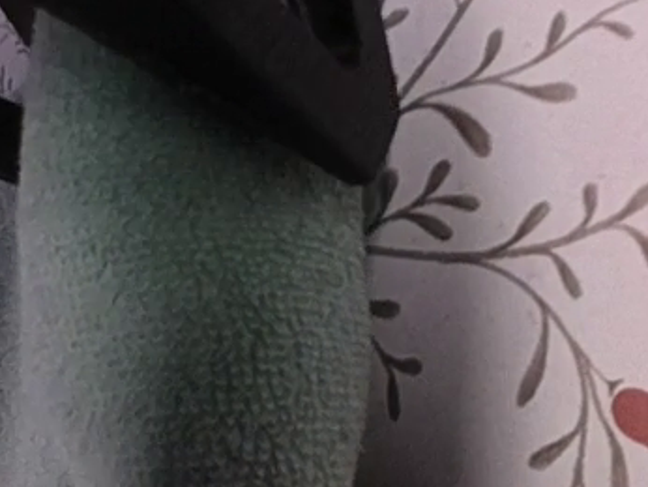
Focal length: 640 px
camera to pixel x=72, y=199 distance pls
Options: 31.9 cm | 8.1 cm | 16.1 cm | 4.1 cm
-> 8.1 cm
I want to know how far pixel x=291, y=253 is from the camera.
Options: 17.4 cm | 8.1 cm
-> 8.1 cm
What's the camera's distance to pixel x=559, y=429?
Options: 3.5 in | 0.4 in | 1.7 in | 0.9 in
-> 3.5 in
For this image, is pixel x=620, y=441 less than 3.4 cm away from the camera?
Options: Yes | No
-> No
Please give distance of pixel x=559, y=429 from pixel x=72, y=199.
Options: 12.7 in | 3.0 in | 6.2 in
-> 3.0 in
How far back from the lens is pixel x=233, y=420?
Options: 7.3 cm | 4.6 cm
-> 7.3 cm
